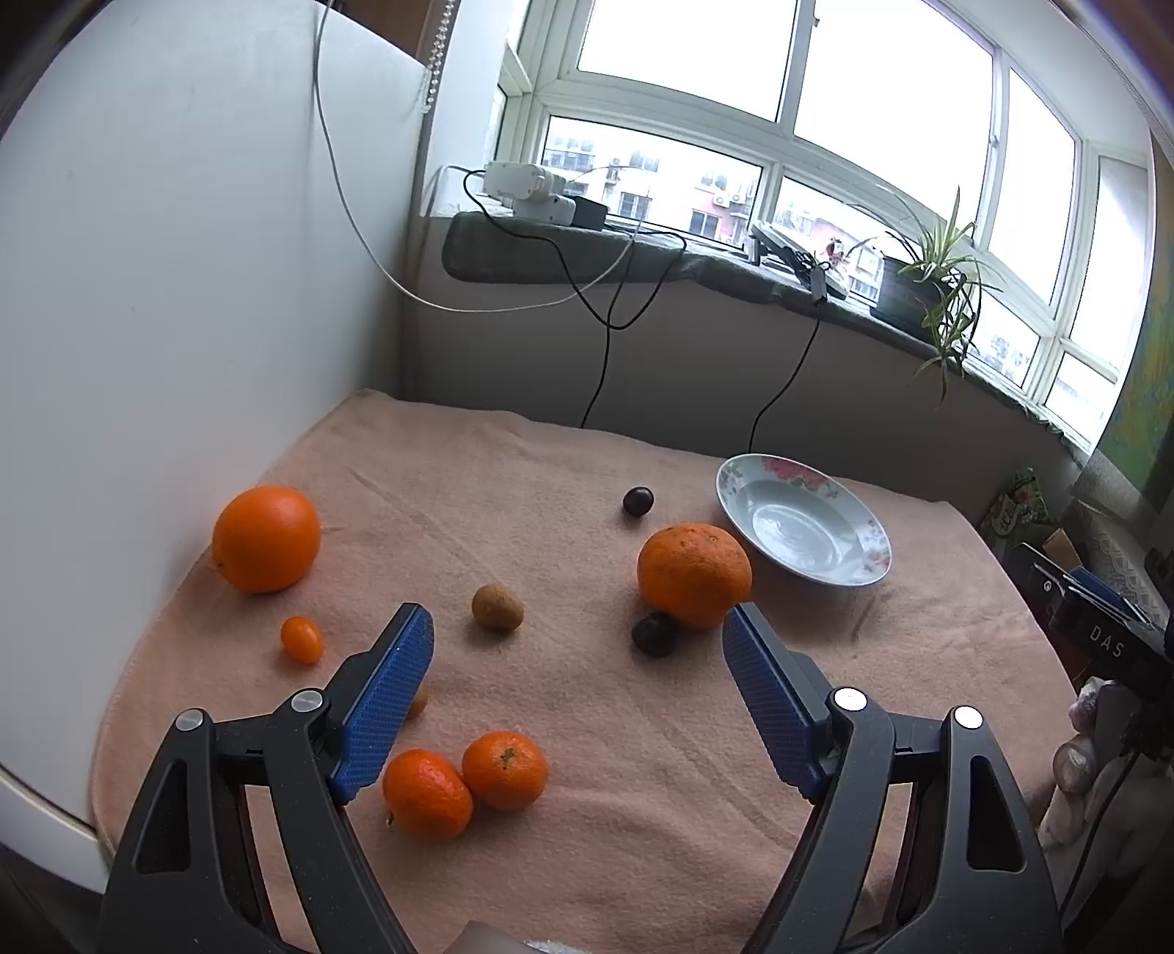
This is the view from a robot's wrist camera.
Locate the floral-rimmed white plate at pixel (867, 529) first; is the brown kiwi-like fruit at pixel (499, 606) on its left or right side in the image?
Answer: left
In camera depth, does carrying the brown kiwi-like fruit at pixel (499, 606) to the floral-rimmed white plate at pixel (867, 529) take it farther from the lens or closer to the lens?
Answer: farther
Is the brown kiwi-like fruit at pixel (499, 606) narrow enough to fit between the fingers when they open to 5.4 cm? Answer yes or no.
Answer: yes
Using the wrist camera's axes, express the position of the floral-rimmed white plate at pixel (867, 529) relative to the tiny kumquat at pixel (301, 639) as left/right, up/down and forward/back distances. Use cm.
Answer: right 42.0 cm / up 4.0 cm / forward 17.0 cm
